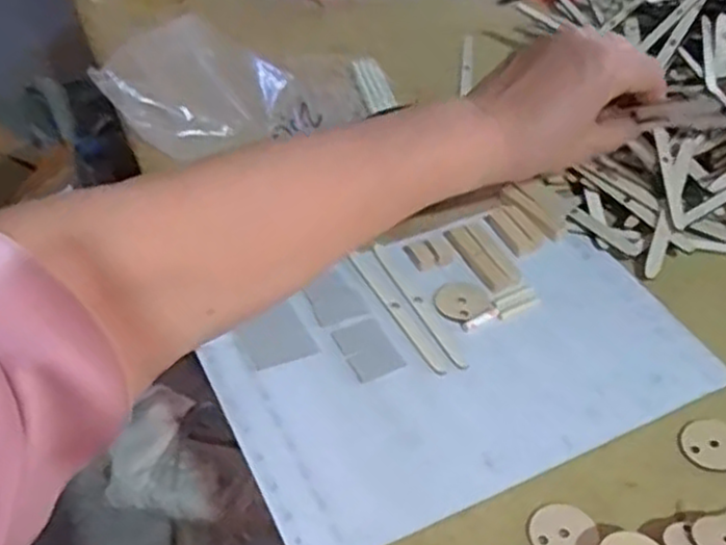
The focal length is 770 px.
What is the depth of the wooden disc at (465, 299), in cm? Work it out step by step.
Endpoints: (432, 302), (491, 302)
Real span ≈ 3.8 cm
Span in pixels = 491 - 432 = 59 px
Depth = focal length · real span / span in pixels = 770 · 3.8 / 59 = 49.6 cm
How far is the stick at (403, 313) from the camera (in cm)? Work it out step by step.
Endpoints: (357, 252), (443, 374)
Real span ≈ 9.6 cm
Span in pixels = √((443 - 357)² + (374 - 252)²) = 149 px
Depth = focal length · real span / span in pixels = 770 · 9.6 / 149 = 49.6 cm
